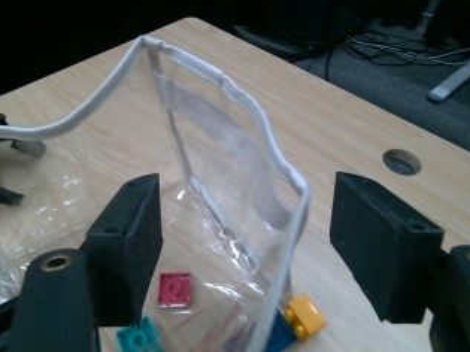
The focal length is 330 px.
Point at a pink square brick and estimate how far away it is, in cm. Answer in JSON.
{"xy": [173, 296], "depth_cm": 31.7}
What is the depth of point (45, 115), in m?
0.518
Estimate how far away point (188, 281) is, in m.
0.326
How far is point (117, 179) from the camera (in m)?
0.431
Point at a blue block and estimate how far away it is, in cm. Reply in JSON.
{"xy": [136, 337], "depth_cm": 28.5}
